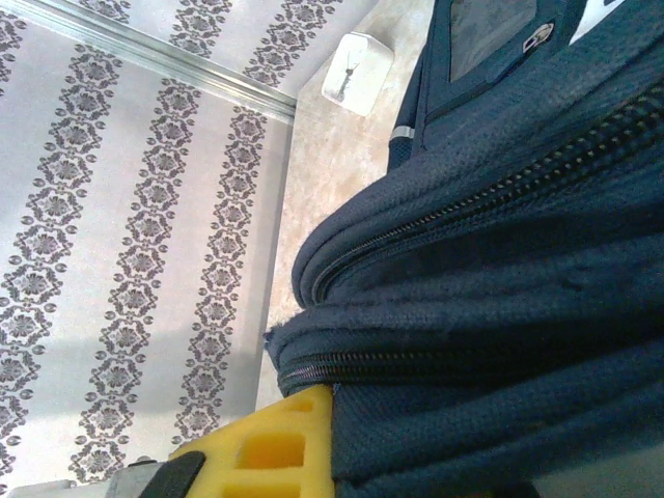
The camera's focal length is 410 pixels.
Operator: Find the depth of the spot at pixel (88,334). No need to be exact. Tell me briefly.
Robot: I'd estimate 60 centimetres.
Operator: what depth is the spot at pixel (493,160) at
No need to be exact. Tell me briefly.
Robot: Around 7 centimetres.
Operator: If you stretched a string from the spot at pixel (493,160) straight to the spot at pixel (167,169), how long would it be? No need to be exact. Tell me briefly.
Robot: My estimate is 72 centimetres.
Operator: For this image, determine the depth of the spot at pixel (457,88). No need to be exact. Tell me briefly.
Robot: It's roughly 29 centimetres from the lens.
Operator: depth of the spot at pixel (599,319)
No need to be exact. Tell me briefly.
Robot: The depth is 6 centimetres.
